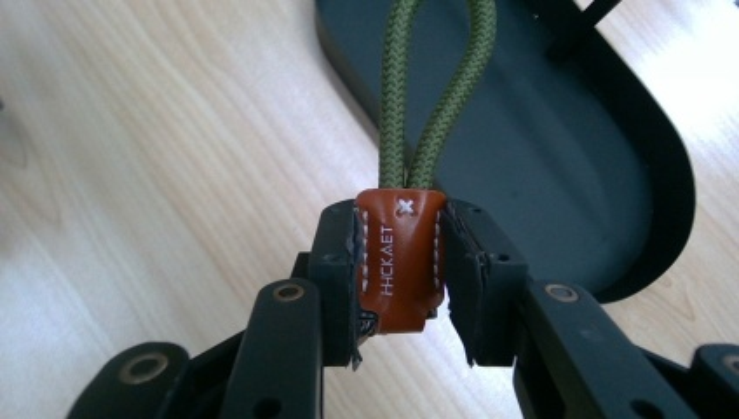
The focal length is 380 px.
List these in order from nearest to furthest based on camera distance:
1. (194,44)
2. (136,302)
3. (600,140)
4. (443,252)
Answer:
(443,252), (136,302), (194,44), (600,140)

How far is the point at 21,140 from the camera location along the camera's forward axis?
219 mm

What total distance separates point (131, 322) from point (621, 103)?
0.337 meters

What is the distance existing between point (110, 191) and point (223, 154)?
0.220 ft

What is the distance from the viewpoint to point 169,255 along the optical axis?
0.217 meters

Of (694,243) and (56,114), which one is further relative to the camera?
(694,243)

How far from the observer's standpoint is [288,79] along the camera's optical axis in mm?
246

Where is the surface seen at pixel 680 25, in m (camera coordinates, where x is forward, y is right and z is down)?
(0.294, 0.243, -0.143)

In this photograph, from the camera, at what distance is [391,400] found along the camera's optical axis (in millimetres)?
216

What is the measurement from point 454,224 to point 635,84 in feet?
0.760

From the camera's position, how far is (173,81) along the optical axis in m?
0.236

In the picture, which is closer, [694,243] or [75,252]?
[75,252]

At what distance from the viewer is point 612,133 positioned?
0.875 ft

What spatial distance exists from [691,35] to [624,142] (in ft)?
0.377

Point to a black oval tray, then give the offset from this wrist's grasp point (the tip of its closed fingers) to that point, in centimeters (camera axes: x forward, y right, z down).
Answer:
(610,175), offset (14.8, 15.8, -3.0)

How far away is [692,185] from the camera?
23.1 centimetres

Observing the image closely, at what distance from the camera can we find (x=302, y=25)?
25.4 cm

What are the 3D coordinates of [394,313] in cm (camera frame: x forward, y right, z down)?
(9.7, 0.7, 2.7)

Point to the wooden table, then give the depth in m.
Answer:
(131, 131), 0.227 m
